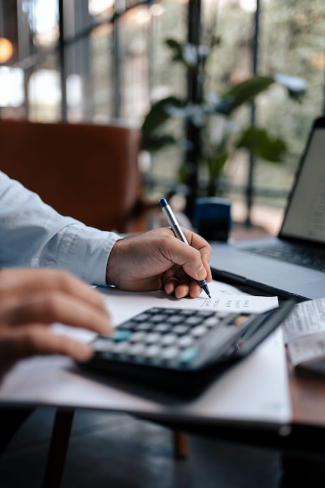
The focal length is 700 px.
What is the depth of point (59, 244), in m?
0.869
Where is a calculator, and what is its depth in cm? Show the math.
Position in the image: (181, 346)
Endpoints: (82, 365), (290, 309)
Size in pixels = √((290 − 82)² + (365 − 309)²) = 215 px
True size ≈ 18.7 cm
Distance from the camera = focal length × true size / size in pixels = 700 × 18.7 / 215 = 60.9 cm
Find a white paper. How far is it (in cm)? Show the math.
Position in the image: (201, 302)
Endpoints: (105, 302), (277, 300)
Size in pixels = √((277 − 105)² + (302 − 300)²) = 172 px
True size ≈ 19.0 cm
Distance from the camera = focal length × true size / size in pixels = 700 × 19.0 / 172 = 77.3 cm
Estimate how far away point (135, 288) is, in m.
0.822
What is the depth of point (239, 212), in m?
2.873
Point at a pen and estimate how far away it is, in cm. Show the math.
Position in the image: (178, 234)
Endpoints: (160, 198), (210, 296)
Size in pixels = √((210 − 160)² + (296 − 198)²) = 110 px
True size ≈ 13.6 cm
Distance from the camera = focal length × true size / size in pixels = 700 × 13.6 / 110 = 86.5 cm
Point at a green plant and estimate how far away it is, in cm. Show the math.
Position in the image: (215, 116)
Endpoints: (150, 108), (283, 139)
Size in pixels = √((283 − 150)² + (139 − 108)²) = 137 px
True size ≈ 40.2 cm
Distance from the camera = focal length × true size / size in pixels = 700 × 40.2 / 137 = 205.4 cm
